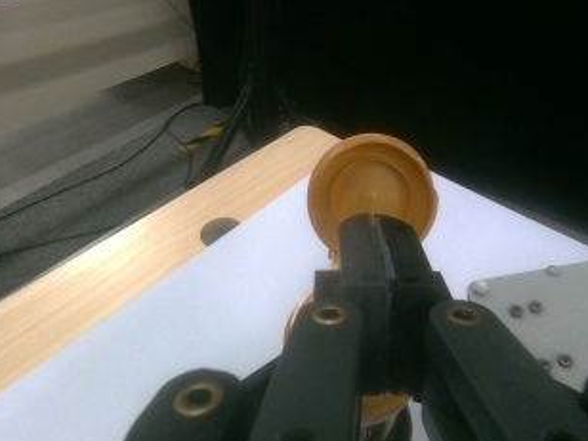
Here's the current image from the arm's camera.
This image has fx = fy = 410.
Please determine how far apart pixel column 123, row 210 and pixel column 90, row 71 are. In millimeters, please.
494 mm
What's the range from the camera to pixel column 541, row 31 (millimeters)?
684 mm
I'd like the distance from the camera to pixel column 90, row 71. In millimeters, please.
1483 mm
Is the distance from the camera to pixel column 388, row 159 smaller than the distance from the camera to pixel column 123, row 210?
yes
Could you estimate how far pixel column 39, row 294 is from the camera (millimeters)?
420 mm
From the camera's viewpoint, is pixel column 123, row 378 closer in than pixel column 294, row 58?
yes
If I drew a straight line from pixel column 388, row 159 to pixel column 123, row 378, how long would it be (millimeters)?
296 mm
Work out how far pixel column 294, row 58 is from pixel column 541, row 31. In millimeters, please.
712 mm
